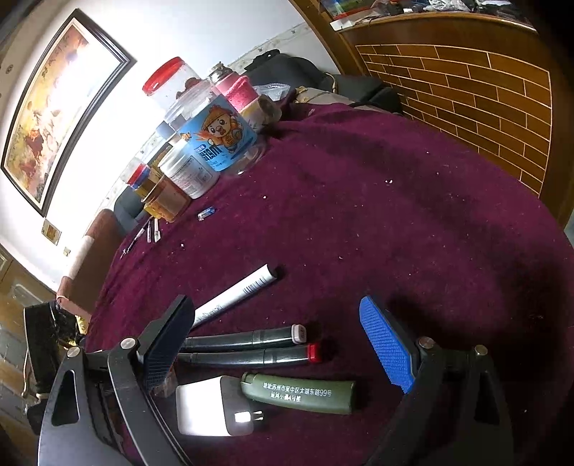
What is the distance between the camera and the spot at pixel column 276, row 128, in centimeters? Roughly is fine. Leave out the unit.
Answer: 33
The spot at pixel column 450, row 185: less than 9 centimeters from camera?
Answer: No
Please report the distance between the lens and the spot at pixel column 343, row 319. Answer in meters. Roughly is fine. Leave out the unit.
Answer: 0.13
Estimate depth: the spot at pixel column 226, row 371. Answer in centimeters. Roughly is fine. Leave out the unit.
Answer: 15
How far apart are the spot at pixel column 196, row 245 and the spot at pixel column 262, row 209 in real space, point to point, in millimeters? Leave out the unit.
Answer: 118
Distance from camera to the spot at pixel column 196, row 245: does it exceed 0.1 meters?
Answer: Yes
